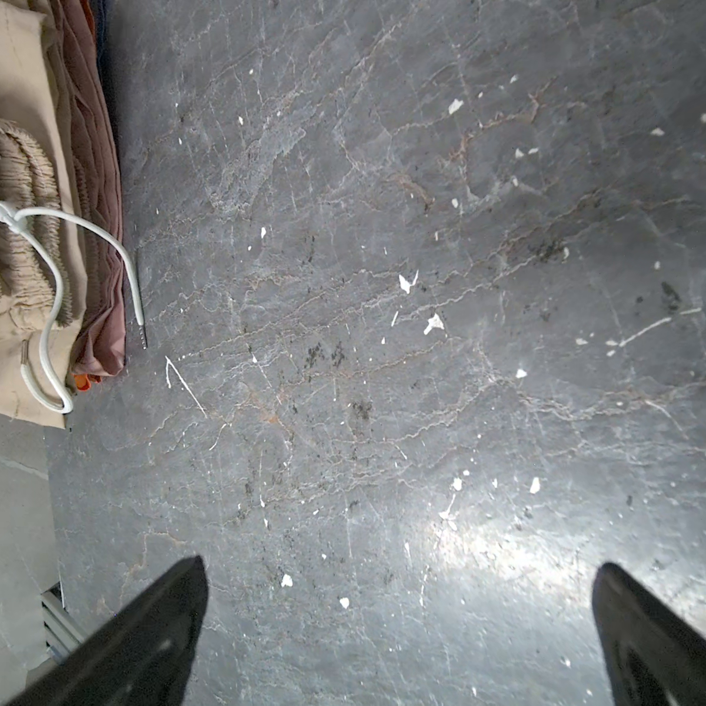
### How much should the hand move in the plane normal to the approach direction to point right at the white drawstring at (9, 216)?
0.292 metres to the left, 0.040 metres up

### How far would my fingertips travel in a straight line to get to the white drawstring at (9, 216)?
~0.387 metres

